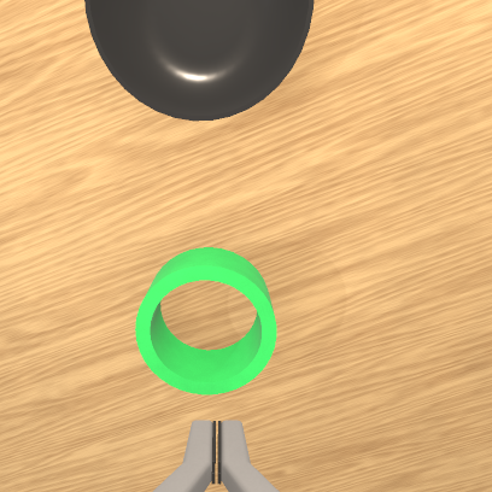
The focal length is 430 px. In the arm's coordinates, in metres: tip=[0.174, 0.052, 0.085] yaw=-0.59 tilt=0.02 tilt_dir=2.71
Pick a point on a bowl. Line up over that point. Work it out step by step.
Bowl: pixel (199, 21)
Going straight down, the gripper lands at: (222, 290)
Offset right in the picture ~ -0.017 m
Offset up in the picture ~ 0.185 m
Picture right, in the arm's axes = (cos(yaw), sin(yaw)) = (cos(-0.59), sin(-0.59)) = (0.831, -0.556)
Picture up, in the arm's axes = (-sin(yaw), cos(yaw)) = (0.556, 0.831)
Move = offset right * picture right + offset up * picture up = -0.017 * (0.831, -0.556) + 0.185 * (0.556, 0.831) = (0.089, 0.163) m
New position = tip + move = (0.174, 0.052) + (0.089, 0.163) = (0.263, 0.215) m
Distance to move = sqrt(0.089**2 + 0.163**2) = 0.186 m
Already lined up (within 0.02 m)? 0.186 >= 0.02, so no
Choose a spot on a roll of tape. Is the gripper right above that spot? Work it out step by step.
Roll of tape: pixel (194, 361)
Going straight down, the gripper lands at: (222, 290)
Offset right in the picture ~ -0.020 m
Offset up in the picture ~ -0.049 m
Picture right, in the arm's axes = (cos(yaw), sin(yaw)) = (cos(-0.59), sin(-0.59)) = (0.831, -0.556)
Picture up, in the arm's axes = (-sin(yaw), cos(yaw)) = (0.556, 0.831)
Move = offset right * picture right + offset up * picture up = -0.020 * (0.831, -0.556) + (-0.049) * (0.556, 0.831) = (-0.044, -0.030) m
New position = tip + move = (0.174, 0.052) + (-0.044, -0.030) = (0.130, 0.022) m
Distance to move = sqrt((-0.044)**2 + (-0.030)**2) = 0.053 m
Lined up (within 0.02 m)? 0.053 >= 0.02, so no
